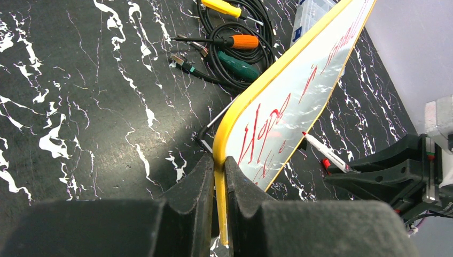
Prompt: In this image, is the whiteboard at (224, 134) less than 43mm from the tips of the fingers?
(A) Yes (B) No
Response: (A)

